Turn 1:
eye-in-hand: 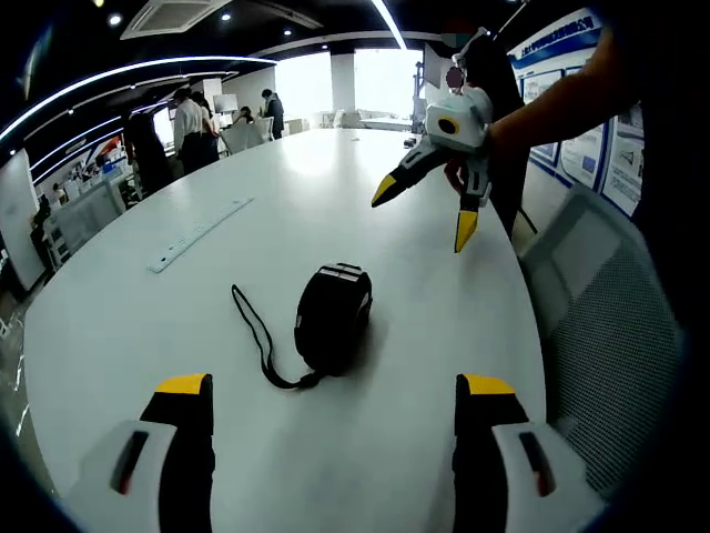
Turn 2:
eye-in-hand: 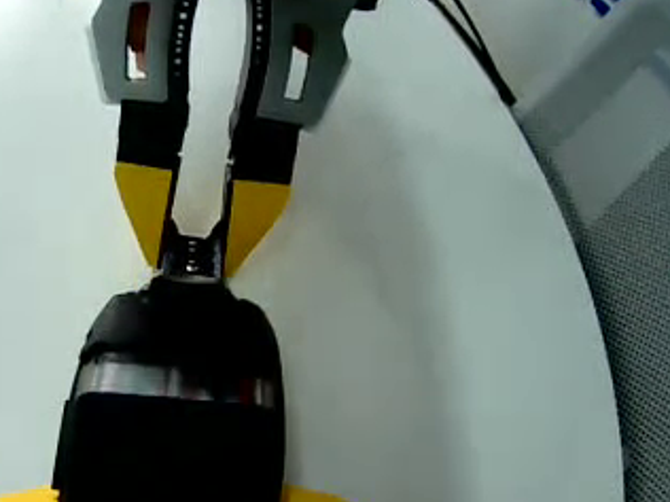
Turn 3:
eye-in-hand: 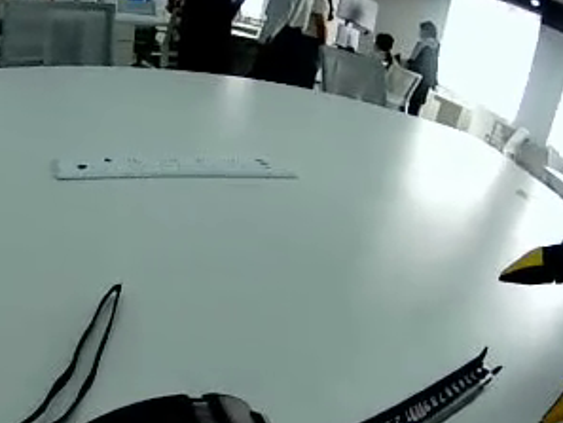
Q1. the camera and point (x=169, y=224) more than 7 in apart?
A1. yes

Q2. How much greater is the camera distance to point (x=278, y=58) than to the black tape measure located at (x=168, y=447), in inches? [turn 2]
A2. It's 2.6 in farther away.

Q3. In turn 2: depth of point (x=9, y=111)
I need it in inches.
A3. The camera is 7.7 in from point (x=9, y=111).

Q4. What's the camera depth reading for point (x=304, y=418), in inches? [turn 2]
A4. 5.9 in, roughly.

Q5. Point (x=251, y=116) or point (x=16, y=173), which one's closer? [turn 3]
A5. Point (x=16, y=173) is in front.

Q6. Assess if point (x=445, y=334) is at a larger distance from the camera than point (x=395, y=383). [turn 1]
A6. yes

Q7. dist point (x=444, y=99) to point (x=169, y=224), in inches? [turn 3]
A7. Just about 178.9 in.

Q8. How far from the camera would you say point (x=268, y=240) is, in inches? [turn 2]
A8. 7.3 in.

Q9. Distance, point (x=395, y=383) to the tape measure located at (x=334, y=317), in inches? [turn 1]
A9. approx 3.4 in

